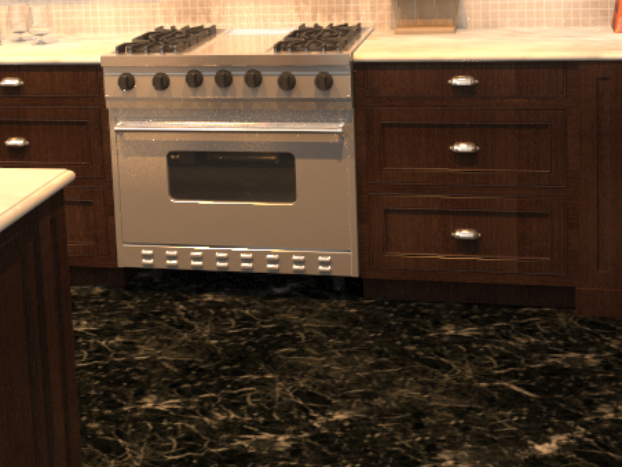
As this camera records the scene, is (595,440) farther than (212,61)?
No

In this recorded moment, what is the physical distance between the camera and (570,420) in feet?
11.7

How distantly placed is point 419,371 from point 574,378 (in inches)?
18.1

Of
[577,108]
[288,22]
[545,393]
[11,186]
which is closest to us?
[11,186]

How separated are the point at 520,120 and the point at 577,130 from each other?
18 centimetres

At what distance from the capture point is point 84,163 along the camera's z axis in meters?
4.52

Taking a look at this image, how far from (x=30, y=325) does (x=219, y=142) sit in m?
1.88

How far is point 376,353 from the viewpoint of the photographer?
13.3ft

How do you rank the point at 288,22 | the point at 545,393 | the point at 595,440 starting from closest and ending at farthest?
1. the point at 595,440
2. the point at 545,393
3. the point at 288,22

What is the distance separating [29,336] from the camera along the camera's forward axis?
8.55 ft

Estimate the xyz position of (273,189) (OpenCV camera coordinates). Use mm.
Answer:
(-137, -159, 4421)

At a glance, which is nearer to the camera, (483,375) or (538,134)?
(483,375)

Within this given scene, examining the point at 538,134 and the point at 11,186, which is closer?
the point at 11,186

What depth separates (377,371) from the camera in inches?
154

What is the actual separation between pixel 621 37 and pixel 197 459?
2.13 m

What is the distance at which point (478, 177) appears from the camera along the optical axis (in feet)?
14.0

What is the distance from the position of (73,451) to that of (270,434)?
79 cm

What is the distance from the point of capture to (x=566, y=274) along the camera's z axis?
4.33m

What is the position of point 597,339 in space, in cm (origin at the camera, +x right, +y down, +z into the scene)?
(92, 33, 414)

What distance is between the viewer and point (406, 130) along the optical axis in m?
4.28

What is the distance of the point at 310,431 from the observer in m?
3.53

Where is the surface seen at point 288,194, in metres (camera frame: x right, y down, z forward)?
(-0.08, -0.14, 4.42)

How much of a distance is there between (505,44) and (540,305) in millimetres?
917
